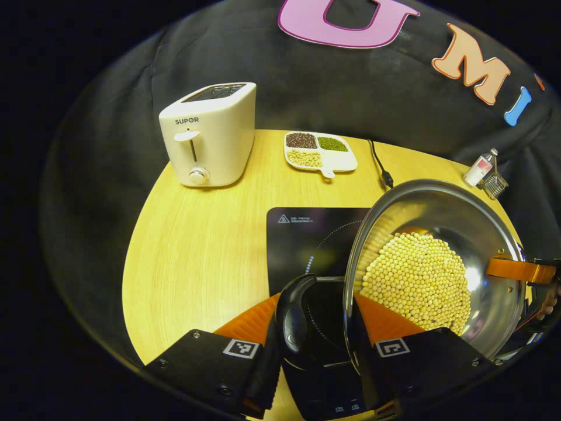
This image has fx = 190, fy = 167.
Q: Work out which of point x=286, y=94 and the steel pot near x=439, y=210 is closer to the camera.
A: the steel pot near x=439, y=210
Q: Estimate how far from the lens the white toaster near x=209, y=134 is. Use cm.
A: roughly 21.2 centimeters
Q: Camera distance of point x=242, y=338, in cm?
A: roughly 7.6 centimeters
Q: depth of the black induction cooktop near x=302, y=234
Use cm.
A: roughly 20.6 centimeters
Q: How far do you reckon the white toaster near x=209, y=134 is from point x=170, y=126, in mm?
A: roughly 61 millimeters
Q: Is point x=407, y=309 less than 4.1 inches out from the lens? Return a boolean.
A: false
